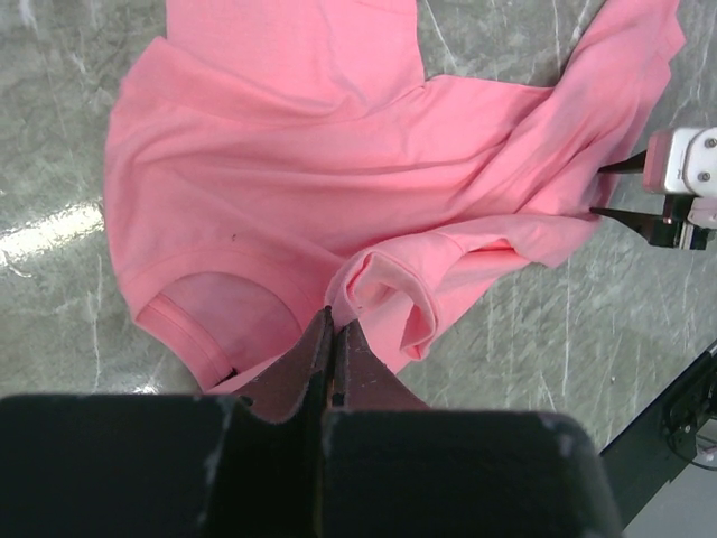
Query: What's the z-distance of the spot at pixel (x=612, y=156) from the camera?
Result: The camera is separated from the spot at pixel (x=612, y=156) by 41.8 cm.
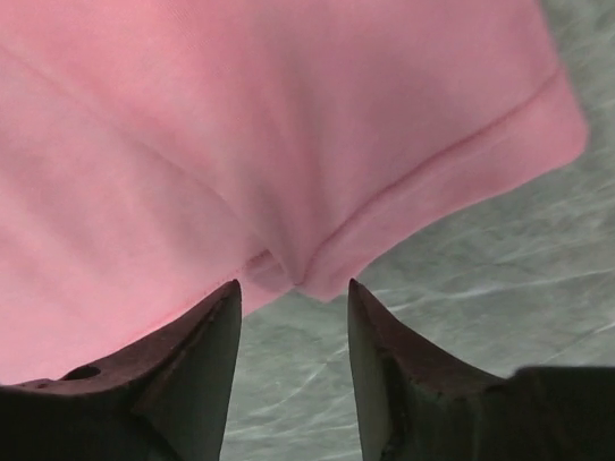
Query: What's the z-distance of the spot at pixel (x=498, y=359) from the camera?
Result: The camera is separated from the spot at pixel (x=498, y=359) by 25.2 cm.
